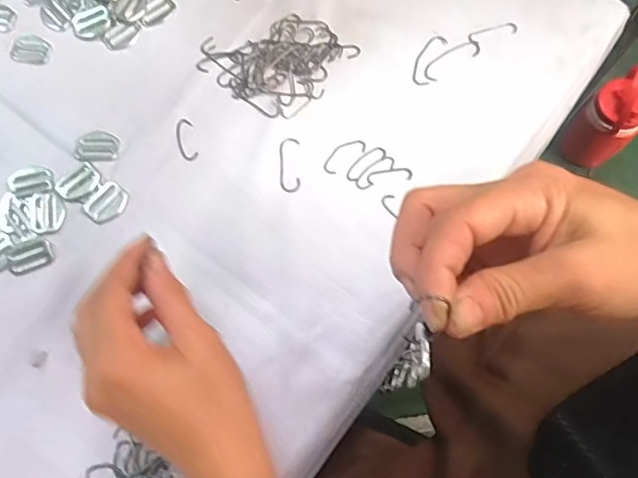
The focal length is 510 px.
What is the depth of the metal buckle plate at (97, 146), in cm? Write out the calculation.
Opposite edges: (75, 146), (120, 146)
True size ~ 3.6 cm
Size in the image = 120 - 75 = 45 px
Distance from the camera = focal length * true size / size in the image = 510 * 3.6 / 45 = 40.8 cm
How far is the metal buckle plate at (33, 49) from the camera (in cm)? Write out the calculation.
Opposite edges: (10, 49), (52, 49)
True size ~ 3.5 cm
Size in the image = 52 - 10 = 42 px
Distance from the camera = focal length * true size / size in the image = 510 * 3.5 / 42 = 42.5 cm
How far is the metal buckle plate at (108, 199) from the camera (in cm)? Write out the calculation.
Opposite edges: (122, 187), (91, 220)
True size ~ 3.4 cm
Size in the image = sqrt((122 - 91)**2 + (220 - 187)**2) = 45 px
Distance from the camera = focal length * true size / size in the image = 510 * 3.4 / 45 = 38.5 cm
